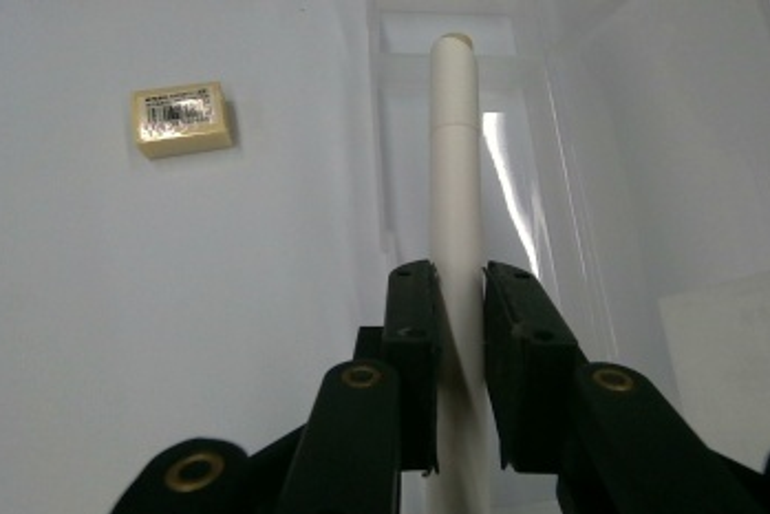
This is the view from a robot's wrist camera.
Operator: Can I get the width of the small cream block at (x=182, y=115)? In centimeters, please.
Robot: 3.4 centimeters.
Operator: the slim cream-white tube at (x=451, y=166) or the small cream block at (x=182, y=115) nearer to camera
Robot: The slim cream-white tube.
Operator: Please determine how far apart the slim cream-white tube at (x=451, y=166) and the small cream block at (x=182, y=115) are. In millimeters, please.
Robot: 122 millimeters.
